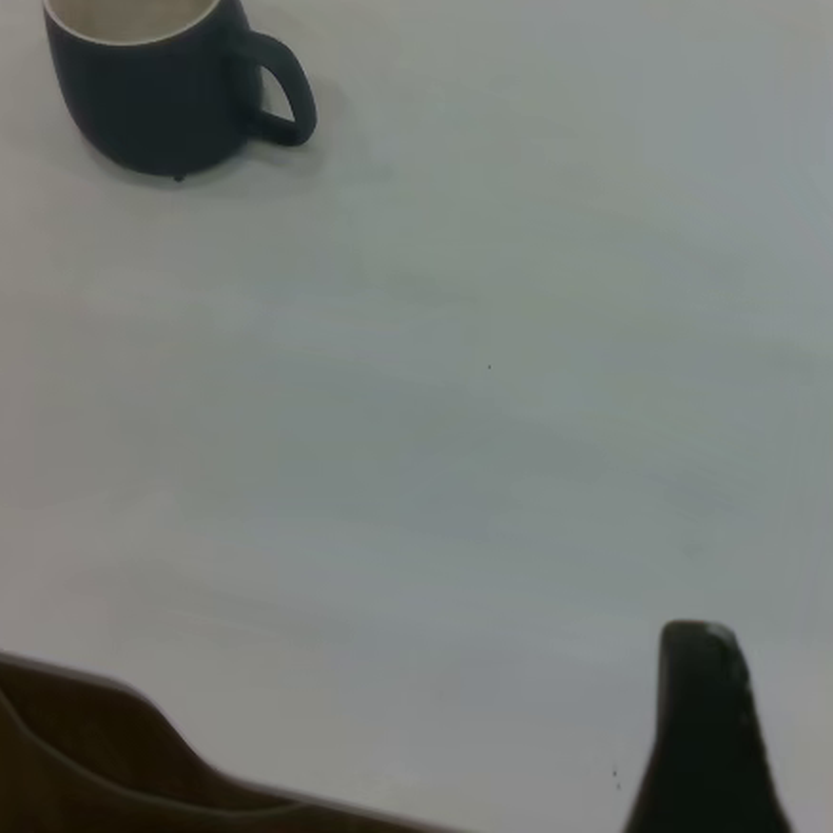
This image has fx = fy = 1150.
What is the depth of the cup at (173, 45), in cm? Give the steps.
True size ≈ 9.0 cm
Edge pixels: (57, 78), (248, 25)
Size in pixels = sqrt((248 - 57)^2 + (78 - 25)^2) = 198 px
Distance from the camera = focal length * true size / size in pixels = 1150 * 9.0 / 198 = 52.3 cm
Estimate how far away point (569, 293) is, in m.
0.553
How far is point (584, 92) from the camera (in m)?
0.615
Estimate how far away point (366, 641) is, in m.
0.468
